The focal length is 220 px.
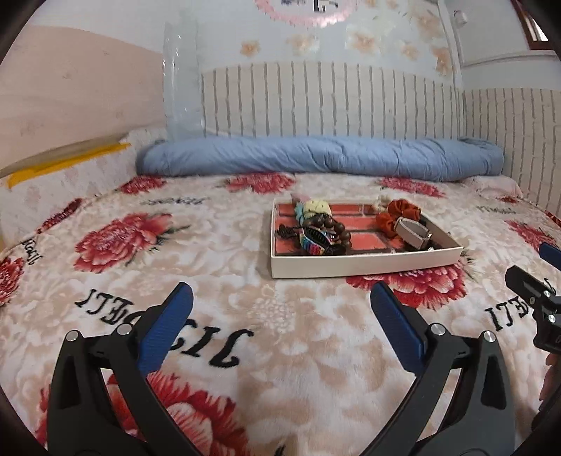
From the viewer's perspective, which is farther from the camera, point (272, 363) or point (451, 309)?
point (451, 309)

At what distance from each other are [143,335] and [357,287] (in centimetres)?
26.2

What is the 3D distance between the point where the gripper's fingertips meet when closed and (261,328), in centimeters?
11.6

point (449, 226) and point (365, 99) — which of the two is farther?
point (365, 99)

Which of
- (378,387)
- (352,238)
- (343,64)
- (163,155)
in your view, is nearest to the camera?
(378,387)

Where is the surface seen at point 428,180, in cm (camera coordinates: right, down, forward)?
(68.8, -19.8, 81.9)

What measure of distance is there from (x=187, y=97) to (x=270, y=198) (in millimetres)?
1084

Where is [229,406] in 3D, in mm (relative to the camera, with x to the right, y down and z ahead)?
(-41, 149, 127)

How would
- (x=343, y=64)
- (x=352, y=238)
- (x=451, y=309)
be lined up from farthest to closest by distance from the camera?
(x=343, y=64) > (x=352, y=238) > (x=451, y=309)

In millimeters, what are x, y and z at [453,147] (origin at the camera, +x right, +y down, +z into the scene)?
(870, -381, 781)

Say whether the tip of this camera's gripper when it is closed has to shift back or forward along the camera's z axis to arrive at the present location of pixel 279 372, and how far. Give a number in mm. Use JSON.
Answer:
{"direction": "forward", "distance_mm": 32}

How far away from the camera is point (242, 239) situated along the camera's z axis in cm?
38.5

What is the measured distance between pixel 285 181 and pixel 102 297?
2.271 ft

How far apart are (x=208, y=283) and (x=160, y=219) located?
284 millimetres

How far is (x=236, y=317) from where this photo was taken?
227 mm

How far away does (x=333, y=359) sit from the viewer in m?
0.174

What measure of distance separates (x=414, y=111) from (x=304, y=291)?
1424 millimetres

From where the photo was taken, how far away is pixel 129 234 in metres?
0.397

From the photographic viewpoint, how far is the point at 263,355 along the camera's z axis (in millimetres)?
181

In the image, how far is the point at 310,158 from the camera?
0.861m

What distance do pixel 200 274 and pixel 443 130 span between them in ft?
5.395

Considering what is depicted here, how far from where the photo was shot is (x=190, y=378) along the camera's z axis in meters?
0.146

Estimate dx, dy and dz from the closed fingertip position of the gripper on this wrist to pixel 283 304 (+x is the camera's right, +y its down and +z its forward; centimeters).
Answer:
(0.4, 6.3, 11.7)

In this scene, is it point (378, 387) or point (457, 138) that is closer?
point (378, 387)

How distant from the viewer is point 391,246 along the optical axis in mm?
350

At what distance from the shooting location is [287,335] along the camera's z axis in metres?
0.205

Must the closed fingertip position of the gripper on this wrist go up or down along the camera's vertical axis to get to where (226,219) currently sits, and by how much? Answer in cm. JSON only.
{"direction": "up", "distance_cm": 4.3}
